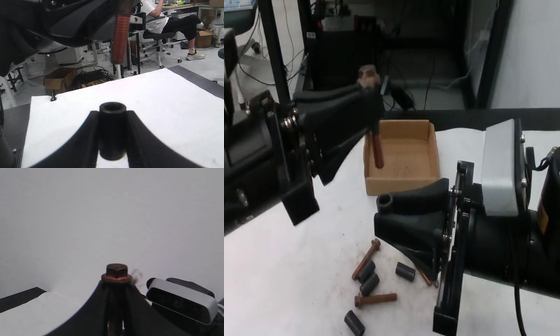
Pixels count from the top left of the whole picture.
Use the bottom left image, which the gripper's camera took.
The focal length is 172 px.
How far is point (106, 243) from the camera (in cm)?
71.8
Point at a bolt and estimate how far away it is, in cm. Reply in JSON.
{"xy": [116, 273], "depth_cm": 10.5}
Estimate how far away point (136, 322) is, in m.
0.070
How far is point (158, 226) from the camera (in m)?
0.637
